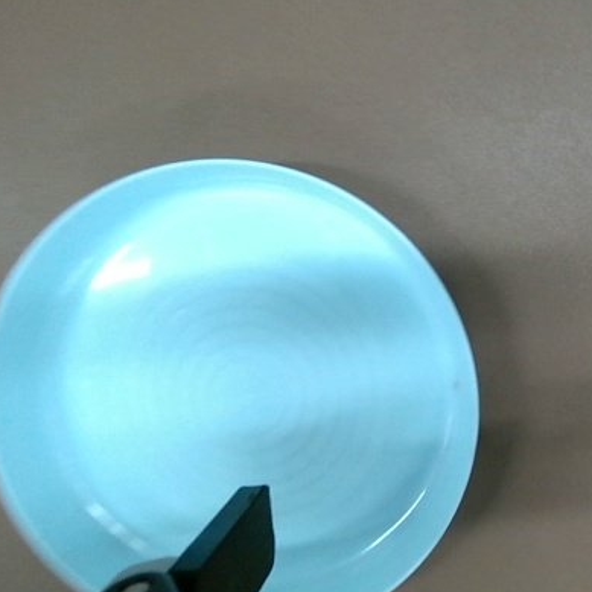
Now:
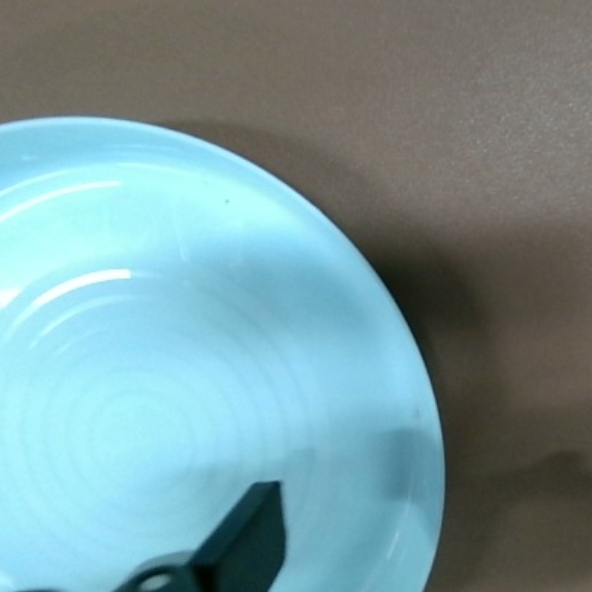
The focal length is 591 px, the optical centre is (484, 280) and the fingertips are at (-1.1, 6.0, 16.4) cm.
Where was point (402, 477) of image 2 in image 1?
[440, 433]
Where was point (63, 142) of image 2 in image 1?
[215, 174]
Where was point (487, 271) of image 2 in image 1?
[513, 284]
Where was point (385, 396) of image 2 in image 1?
[433, 372]
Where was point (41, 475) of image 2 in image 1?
[169, 419]
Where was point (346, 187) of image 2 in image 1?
[415, 217]
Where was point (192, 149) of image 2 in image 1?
[308, 184]
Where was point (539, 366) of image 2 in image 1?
[547, 353]
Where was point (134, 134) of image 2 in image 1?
[267, 172]
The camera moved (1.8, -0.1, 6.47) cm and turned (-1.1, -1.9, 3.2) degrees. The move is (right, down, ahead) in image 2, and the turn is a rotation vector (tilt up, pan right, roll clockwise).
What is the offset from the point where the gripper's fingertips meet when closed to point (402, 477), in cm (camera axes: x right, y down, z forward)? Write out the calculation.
Match in image 1: (440, 433)
Lens distortion: small
Corrected for the turn = (440, 433) rotated by (1.1, 1.9, -3.2) degrees = (468, 422)
Shift in x = 468 - 402 = 66 px
Pixels from centre = 468 - 484 = -16 px
Depth = (focal length * move right - pixels from centre * move ahead) / shift = (591 * 1.8 - (-16) * 6.47) / 66 = (1063.8 - (-103.52)) / 66 = 1167.32 / 66 = 17.7 cm
Right of the camera = (x - centre x) * depth / focal length = (402 - 484) * 17.7 / 591 = -2.5 cm
Down from the camera = (y - centre y) * depth / focal length = (477 - 280) * 17.7 / 591 = 5.9 cm
From the fingertips = (right, down, depth) - fingertips = (-2.5, 5.9, 17.7) - (-1.1, 6.0, 16.4) = (-1.4, -0.1, 1.3) cm
If I closed now, would that point be between the fingertips? maybe
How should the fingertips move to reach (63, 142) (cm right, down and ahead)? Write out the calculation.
Match in image 1: (215, 174)
Lens distortion: small
Corrected for the turn = (215, 174) rotated by (1.1, 1.9, -3.2) degrees = (232, 178)
Shift in x = 232 - 63 = 169 px
Pixels from centre = 232 - 484 = -252 px
Depth = (focal length * move right - pixels from centre * move ahead) / shift = (591 * 1.8 - (-252) * 6.47) / 169 = (1063.8 - (-1630.44)) / 169 = 2694.24 / 169 = 15.9 cm
Right of the camera: about -11.5 cm
Down from the camera: about -3.8 cm
From the fingertips = (right, down, depth) - fingertips = (-11.5, -3.8, 15.9) - (-1.1, 6.0, 16.4) = (-10.4, -9.8, -0.5) cm
If I closed now, would that point be between the fingertips? no
